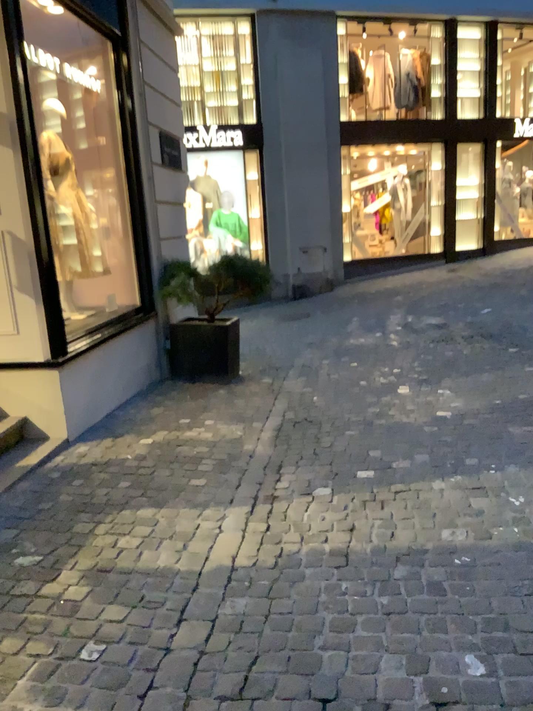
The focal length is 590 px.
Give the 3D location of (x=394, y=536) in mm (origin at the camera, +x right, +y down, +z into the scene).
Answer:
(565, 825, 2594)

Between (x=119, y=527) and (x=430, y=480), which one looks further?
(x=430, y=480)

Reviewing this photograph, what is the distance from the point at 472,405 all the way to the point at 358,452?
109 centimetres

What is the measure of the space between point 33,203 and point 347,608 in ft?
10.3

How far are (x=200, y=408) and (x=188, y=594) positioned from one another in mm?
2589

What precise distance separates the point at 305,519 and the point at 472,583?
90 cm

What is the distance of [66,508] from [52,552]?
1.50 ft

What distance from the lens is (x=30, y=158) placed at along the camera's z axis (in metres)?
3.82

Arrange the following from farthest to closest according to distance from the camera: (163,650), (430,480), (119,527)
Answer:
(430,480) → (119,527) → (163,650)

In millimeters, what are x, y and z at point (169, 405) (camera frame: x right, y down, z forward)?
(-795, 479, 4910)

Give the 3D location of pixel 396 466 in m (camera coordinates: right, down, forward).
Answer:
(0.75, 0.67, 3.36)

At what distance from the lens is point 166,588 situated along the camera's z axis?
7.73 feet

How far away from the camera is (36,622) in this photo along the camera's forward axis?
2.15 meters

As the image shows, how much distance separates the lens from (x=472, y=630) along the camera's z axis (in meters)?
1.92

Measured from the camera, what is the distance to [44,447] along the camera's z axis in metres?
3.97

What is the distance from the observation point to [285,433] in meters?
4.19

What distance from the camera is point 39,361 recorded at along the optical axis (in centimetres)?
405

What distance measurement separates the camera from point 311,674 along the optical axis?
1818 mm

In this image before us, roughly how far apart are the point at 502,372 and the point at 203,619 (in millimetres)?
3651

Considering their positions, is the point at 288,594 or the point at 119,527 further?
the point at 119,527

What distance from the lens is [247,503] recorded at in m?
3.13

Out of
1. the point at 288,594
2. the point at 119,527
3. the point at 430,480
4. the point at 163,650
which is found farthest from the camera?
the point at 430,480
